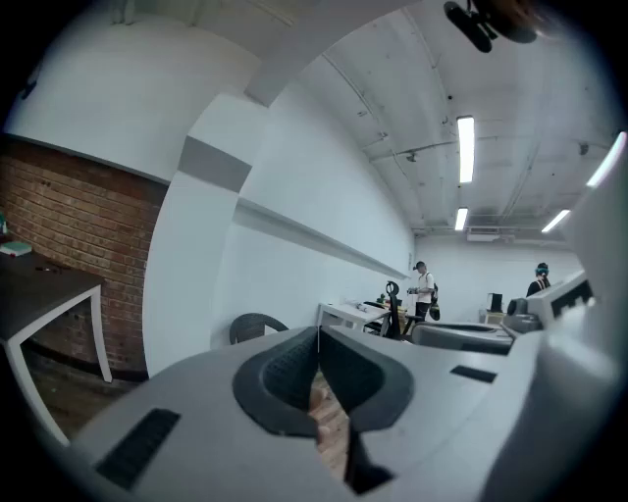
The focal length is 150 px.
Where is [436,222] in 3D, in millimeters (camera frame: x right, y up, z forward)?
(3793, 919, 3901)

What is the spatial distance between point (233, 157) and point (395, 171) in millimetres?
2839

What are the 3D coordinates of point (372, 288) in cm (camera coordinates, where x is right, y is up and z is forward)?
(107.3, -72.6, 268.9)

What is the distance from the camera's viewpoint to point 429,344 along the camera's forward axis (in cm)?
11.9

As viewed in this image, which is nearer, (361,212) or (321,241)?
(321,241)

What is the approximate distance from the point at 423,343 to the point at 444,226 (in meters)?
5.539

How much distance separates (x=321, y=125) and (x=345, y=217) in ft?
3.875

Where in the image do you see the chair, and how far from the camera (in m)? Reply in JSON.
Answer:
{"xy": [251, 327], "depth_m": 1.028}

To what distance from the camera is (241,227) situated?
1094 mm

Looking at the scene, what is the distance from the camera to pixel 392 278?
3.561 m

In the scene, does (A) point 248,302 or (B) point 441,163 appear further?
(B) point 441,163

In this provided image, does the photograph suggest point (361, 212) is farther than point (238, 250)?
Yes

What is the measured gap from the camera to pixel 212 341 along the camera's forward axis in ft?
2.936

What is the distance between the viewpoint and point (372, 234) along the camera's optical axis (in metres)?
2.301

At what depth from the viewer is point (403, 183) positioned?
2.741 metres

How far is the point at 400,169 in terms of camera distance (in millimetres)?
2289

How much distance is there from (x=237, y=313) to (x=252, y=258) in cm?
46.5

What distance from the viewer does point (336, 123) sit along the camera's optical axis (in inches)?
66.47
